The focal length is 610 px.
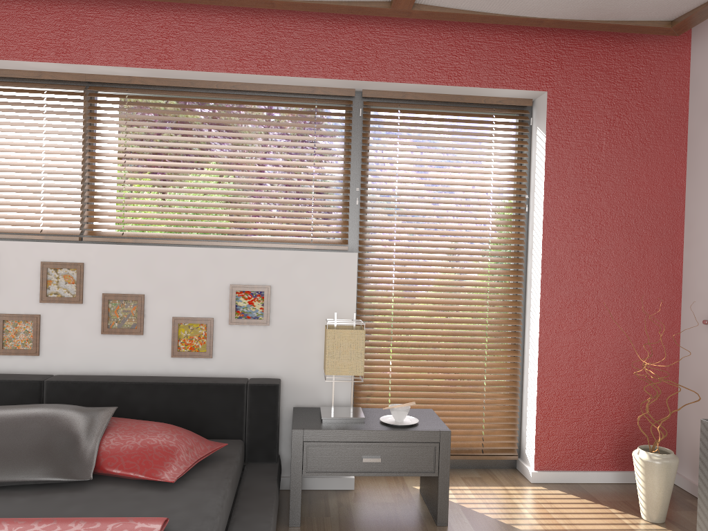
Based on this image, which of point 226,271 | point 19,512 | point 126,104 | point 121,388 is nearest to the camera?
point 19,512

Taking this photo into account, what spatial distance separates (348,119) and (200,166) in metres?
0.85

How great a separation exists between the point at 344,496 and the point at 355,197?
1.57m

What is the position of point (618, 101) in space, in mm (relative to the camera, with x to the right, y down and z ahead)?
(1432, -886, 3320)

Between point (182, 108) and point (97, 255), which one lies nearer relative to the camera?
point (97, 255)

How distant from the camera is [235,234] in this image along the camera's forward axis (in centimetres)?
339

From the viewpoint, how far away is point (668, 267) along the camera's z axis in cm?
335

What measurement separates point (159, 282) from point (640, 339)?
2564 millimetres

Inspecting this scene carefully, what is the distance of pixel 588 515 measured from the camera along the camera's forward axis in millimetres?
2880

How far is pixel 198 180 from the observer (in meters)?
3.30

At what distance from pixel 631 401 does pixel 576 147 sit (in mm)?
1411

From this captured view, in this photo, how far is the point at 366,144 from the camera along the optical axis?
343 centimetres

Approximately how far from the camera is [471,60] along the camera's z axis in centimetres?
325

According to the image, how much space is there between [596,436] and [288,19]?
2.75 meters

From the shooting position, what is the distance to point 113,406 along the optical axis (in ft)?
9.29

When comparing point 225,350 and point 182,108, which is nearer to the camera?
point 225,350

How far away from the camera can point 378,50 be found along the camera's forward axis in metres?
3.21

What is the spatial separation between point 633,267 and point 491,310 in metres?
0.80

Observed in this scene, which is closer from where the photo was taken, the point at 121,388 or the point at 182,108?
the point at 121,388

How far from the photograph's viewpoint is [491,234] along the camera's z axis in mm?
3457

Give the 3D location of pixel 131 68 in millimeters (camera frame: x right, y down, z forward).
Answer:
(-1132, -1002, 3113)

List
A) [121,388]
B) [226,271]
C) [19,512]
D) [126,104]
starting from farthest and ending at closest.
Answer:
[126,104] > [226,271] > [121,388] > [19,512]

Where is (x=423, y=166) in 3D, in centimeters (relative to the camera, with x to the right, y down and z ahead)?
(39, -56, 348)
